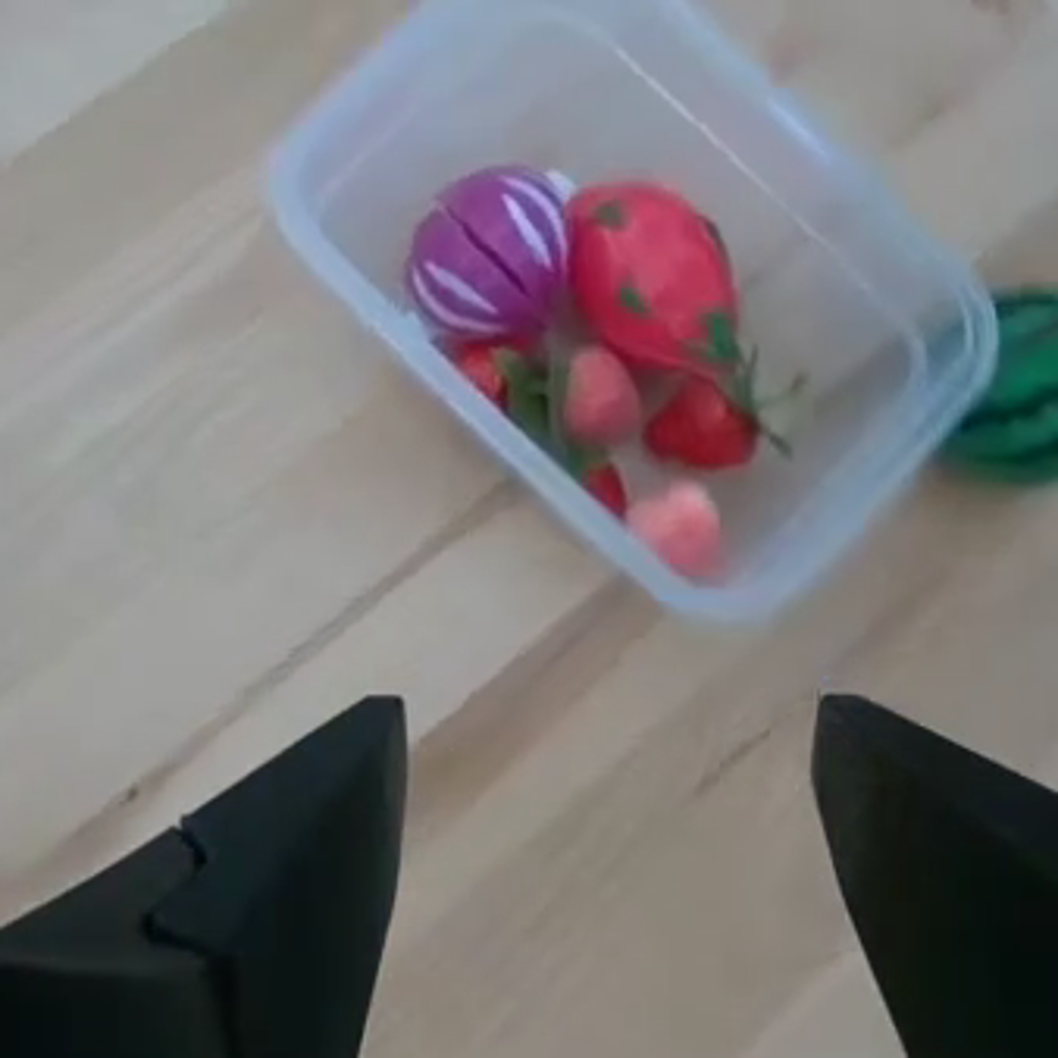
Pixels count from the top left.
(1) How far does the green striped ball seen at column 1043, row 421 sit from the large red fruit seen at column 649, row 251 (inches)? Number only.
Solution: 4.9
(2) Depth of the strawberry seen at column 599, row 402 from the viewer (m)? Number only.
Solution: 0.310
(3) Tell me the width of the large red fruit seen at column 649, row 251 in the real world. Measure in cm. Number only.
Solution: 4.8
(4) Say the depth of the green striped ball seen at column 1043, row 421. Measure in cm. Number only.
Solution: 29.4
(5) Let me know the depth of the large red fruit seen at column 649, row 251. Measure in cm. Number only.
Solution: 29.5
